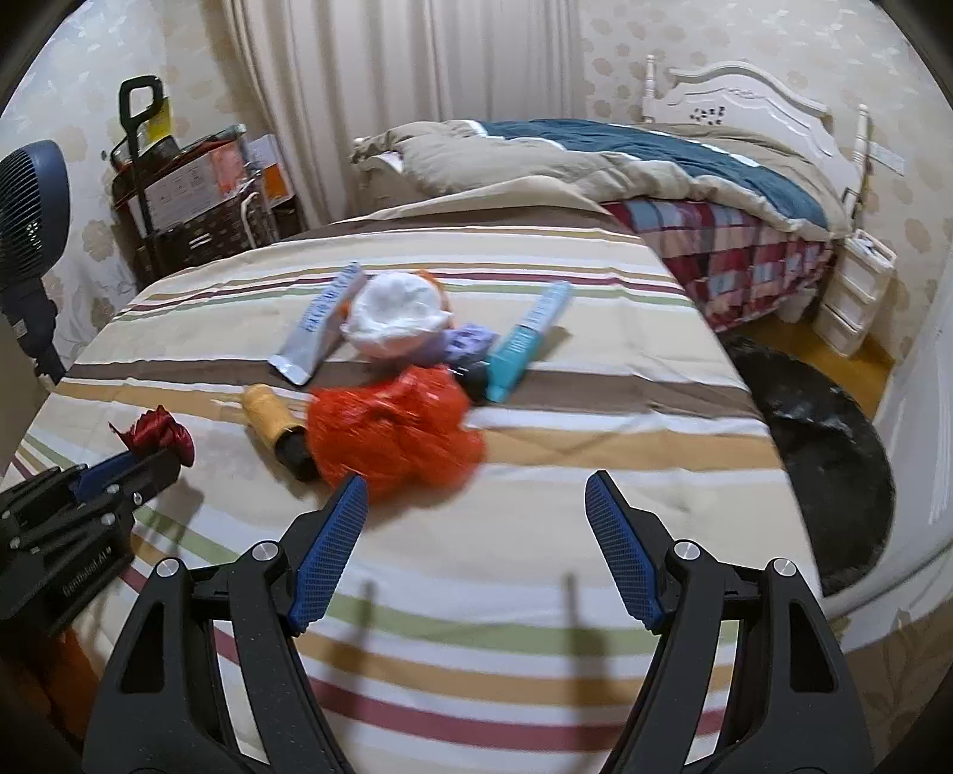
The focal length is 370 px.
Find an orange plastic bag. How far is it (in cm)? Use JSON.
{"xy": [392, 434], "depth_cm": 14.7}
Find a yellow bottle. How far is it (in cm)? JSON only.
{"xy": [274, 417], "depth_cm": 17.0}
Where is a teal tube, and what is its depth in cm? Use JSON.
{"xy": [528, 342], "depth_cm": 21.2}
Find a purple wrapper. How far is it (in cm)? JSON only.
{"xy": [470, 342], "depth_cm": 21.1}
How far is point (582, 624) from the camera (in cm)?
11.4
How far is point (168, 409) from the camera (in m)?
0.211
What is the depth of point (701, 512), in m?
0.140
